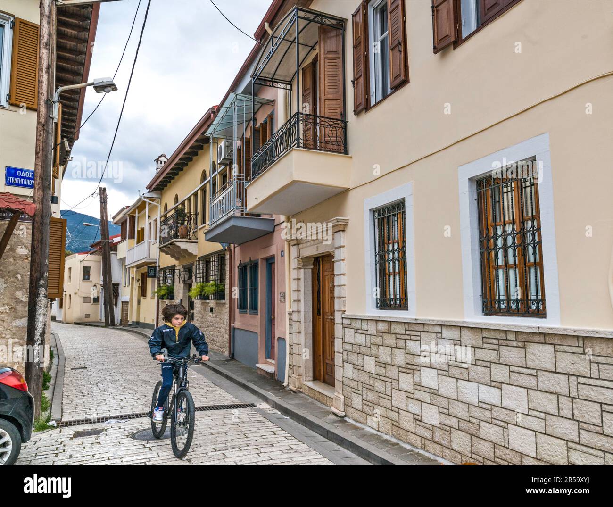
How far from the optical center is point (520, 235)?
4531 millimetres

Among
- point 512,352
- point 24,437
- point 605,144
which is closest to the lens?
point 605,144

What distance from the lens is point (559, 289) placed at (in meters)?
4.01

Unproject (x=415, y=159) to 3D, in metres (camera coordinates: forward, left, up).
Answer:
(5.99, -1.38, 1.19)

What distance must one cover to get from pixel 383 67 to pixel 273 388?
6469 mm

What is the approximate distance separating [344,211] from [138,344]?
14.5 meters

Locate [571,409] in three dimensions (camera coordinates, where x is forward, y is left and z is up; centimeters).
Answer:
(379, -212, -124)

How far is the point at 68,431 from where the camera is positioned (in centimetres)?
688

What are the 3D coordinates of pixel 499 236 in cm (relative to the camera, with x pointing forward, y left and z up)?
(475, -193, 17)

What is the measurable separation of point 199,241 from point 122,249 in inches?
696

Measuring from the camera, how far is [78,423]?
288 inches

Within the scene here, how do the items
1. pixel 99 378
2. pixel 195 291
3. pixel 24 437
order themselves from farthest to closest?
1. pixel 195 291
2. pixel 99 378
3. pixel 24 437

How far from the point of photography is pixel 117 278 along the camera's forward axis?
119ft

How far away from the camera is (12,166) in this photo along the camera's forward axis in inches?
328

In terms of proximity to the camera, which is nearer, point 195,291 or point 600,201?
point 600,201

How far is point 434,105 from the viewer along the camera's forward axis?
568 cm

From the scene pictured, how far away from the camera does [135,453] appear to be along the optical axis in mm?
5750

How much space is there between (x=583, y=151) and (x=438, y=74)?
228 centimetres

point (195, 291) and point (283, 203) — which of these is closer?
point (283, 203)

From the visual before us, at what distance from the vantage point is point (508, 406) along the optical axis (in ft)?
14.4

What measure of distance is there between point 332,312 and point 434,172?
3756 mm

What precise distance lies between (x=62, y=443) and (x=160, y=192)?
19556 millimetres

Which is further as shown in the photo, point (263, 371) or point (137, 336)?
point (137, 336)
